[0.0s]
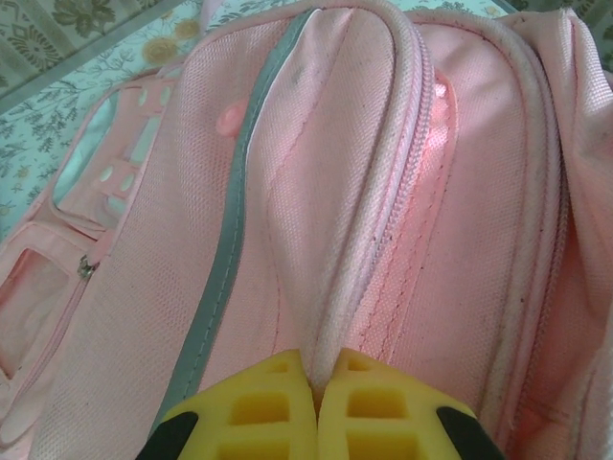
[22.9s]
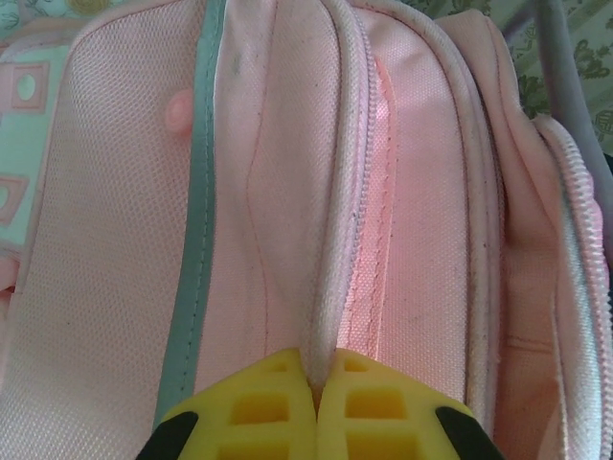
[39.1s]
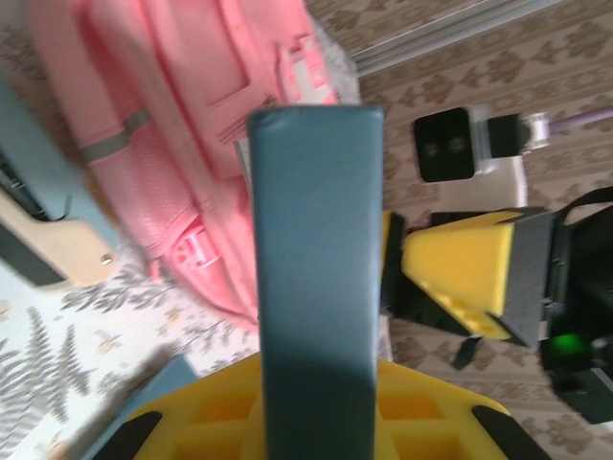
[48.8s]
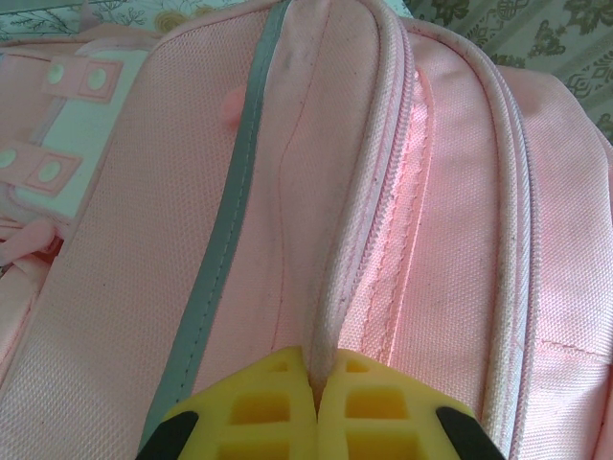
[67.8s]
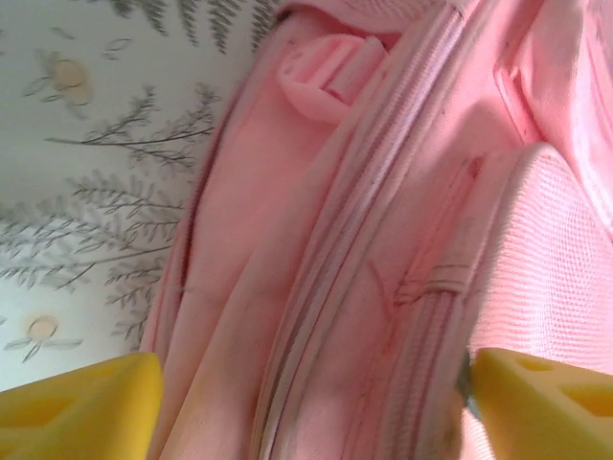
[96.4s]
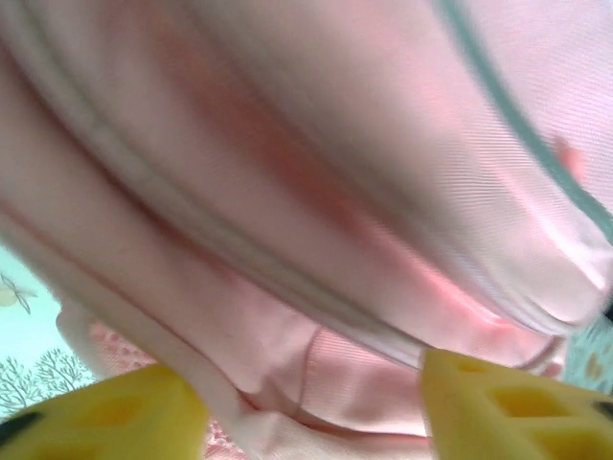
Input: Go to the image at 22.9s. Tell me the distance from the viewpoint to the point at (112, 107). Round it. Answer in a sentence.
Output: The camera is separated from the point at (112, 107) by 5 in.
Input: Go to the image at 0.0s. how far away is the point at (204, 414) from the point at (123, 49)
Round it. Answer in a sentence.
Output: Measured in 3D, the distance from the point at (123, 49) to the point at (204, 414) is 19 in.
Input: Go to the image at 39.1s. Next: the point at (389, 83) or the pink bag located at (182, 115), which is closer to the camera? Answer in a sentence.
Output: The nearer to the camera, of the point at (389, 83) and the pink bag located at (182, 115), is the pink bag located at (182, 115).
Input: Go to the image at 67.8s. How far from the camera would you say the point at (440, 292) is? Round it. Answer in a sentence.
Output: Relative to the camera, the point at (440, 292) sits at a depth of 4 in.
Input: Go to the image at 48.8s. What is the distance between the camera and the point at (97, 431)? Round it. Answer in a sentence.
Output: The z-distance from the camera to the point at (97, 431) is 5 in.
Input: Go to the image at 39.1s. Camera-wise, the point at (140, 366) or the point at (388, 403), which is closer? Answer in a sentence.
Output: Comparing the point at (140, 366) with the point at (388, 403), the nearer to the camera is the point at (388, 403).
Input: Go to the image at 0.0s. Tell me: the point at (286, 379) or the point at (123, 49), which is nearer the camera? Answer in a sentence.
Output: Between the point at (286, 379) and the point at (123, 49), the one that comes first in depth is the point at (286, 379).
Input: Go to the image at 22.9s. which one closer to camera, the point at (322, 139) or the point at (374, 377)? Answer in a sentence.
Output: Of the point at (322, 139) and the point at (374, 377), the one in front from the camera's view is the point at (374, 377).
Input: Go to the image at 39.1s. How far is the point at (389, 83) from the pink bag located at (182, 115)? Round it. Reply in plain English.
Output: Straight-line distance, the point at (389, 83) to the pink bag located at (182, 115): 28 in.
